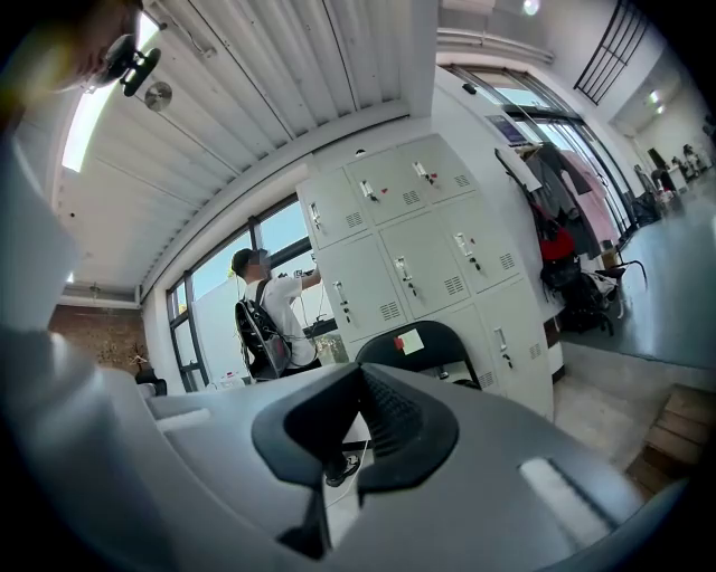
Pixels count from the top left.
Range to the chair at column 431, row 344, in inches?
23.0 in
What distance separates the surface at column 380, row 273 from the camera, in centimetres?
69.9 cm
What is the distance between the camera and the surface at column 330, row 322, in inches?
58.6 in
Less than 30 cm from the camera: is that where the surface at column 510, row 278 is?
Nope
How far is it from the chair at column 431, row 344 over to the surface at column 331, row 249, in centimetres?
58.0 cm
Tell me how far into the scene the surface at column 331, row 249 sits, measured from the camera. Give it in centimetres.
75.4 cm
